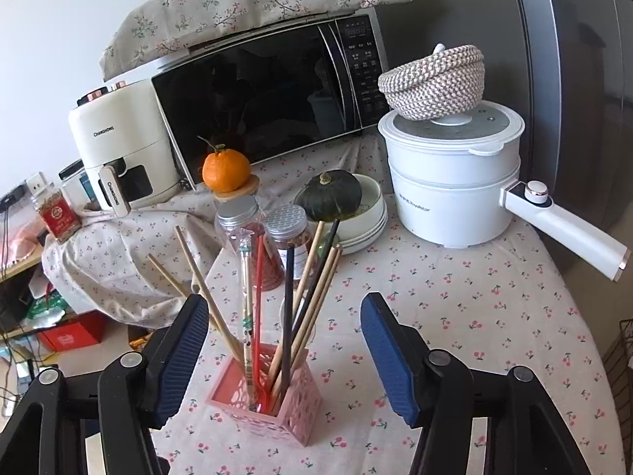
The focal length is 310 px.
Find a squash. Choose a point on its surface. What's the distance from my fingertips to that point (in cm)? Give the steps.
Where the fingertips would meet: at (289, 305), depth ~ 12.9 cm
Squash: at (224, 169), depth ~ 48.2 cm
Forward = object depth - fingertip depth = 48.2 - 12.9 = 35.3 cm
Right of the fingertips ~ -10.1 cm
Down from the fingertips ~ -12.0 cm
Total distance = sqrt(forward**2 + right**2 + down**2) = sqrt(35.3**2 + (-10.1)**2 + (-12.0)**2) = 38.6 cm
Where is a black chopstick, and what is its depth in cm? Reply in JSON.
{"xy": [285, 339], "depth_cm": 24.0}
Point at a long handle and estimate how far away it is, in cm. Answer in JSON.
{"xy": [544, 213], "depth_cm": 28.1}
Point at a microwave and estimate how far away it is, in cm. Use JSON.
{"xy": [268, 92], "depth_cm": 54.1}
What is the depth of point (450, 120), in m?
0.376
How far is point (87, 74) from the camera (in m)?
0.698
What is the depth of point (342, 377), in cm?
31.8
